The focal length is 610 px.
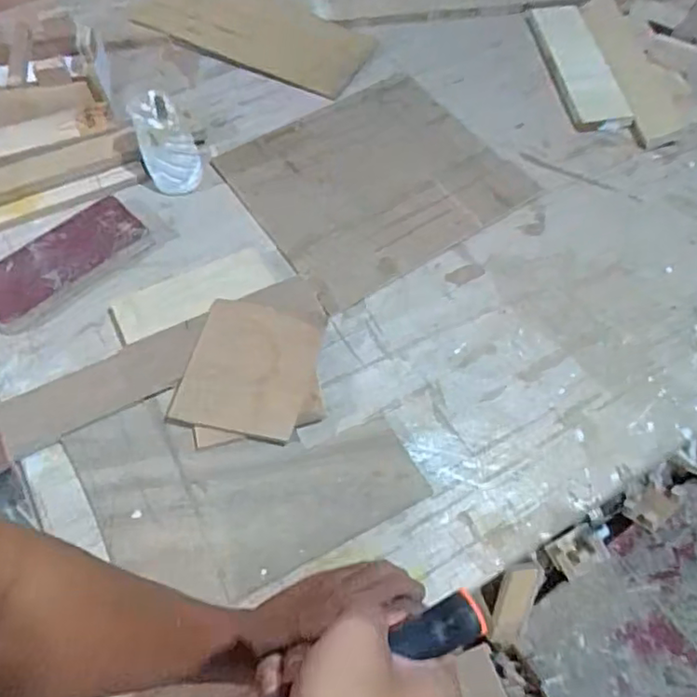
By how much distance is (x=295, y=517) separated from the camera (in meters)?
0.56

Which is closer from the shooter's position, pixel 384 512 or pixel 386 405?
pixel 384 512

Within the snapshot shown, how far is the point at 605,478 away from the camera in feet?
1.88

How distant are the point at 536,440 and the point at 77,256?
548mm

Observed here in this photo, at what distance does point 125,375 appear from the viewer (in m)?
0.63

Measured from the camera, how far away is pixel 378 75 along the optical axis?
35.29 inches

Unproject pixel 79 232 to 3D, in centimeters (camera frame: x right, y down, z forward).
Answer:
(-32.1, -13.9, 73.9)

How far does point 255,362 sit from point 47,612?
36.1cm

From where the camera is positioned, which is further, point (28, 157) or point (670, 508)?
point (670, 508)

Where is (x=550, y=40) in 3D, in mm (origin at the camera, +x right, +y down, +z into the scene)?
(297, -454, 898)

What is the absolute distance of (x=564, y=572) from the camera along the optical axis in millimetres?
1068

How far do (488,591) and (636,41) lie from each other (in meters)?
0.88

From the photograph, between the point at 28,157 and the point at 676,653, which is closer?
the point at 28,157

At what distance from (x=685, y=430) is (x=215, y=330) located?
484 mm

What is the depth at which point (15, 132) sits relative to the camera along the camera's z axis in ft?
2.66

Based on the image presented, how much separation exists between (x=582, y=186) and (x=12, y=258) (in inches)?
27.20

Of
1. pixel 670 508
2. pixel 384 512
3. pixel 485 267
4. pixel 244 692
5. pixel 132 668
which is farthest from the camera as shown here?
pixel 670 508

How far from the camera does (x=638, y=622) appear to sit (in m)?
1.02

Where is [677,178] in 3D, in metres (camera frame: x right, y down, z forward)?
(0.418, -0.216, 0.770)

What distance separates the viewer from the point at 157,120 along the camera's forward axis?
716 millimetres

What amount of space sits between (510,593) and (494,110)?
2.465ft

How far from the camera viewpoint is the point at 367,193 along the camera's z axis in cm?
77.1

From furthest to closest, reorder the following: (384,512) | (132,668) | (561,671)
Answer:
(561,671)
(384,512)
(132,668)
